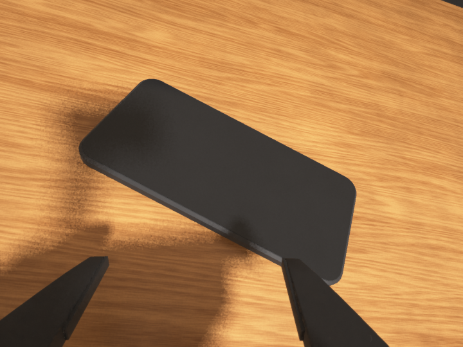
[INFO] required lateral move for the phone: right
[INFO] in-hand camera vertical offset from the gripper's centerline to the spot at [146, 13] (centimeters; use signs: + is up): +9.8
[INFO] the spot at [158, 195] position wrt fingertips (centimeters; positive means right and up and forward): (-2.4, +0.0, +5.3)
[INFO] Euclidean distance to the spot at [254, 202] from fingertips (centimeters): 6.8
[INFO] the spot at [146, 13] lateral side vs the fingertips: left
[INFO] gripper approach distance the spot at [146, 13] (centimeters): 18.9
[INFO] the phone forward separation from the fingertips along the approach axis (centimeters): 7.1
